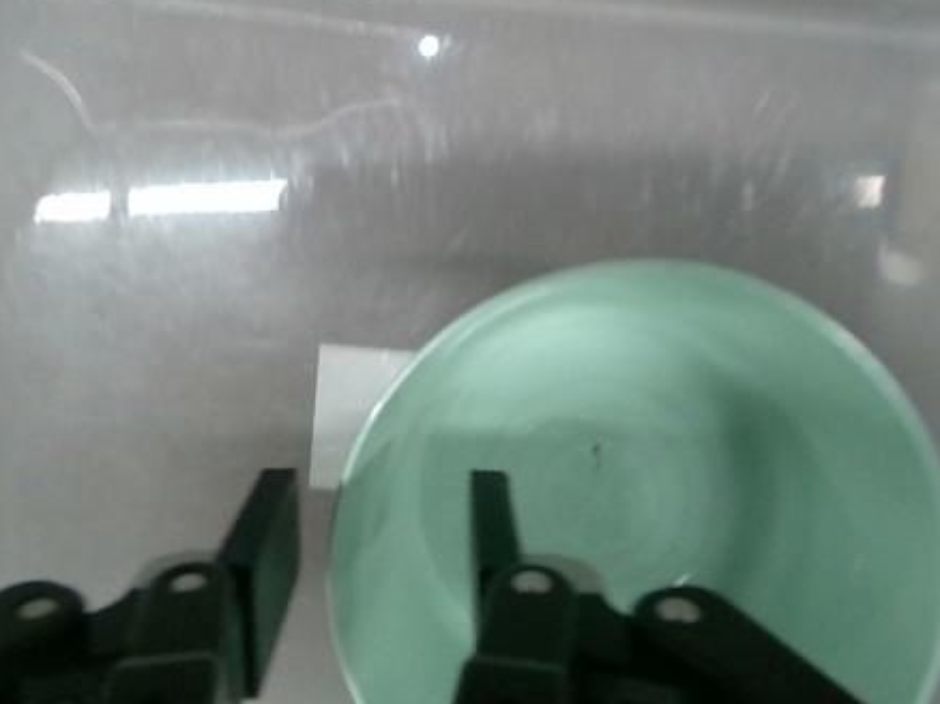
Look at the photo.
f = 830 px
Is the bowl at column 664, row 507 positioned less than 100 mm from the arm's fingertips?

yes

